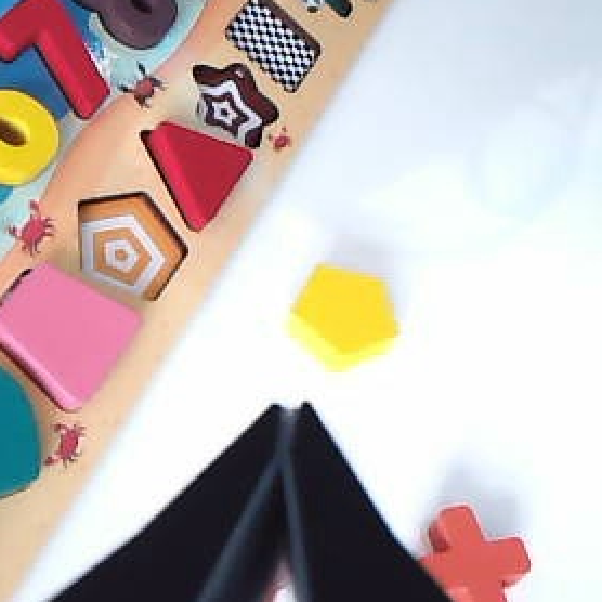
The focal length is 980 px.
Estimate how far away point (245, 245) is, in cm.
33.7
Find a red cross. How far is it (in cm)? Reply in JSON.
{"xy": [470, 566], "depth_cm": 28.4}
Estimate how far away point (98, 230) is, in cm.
30.5
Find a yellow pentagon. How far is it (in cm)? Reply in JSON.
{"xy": [341, 317], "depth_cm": 32.2}
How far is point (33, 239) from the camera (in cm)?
29.1
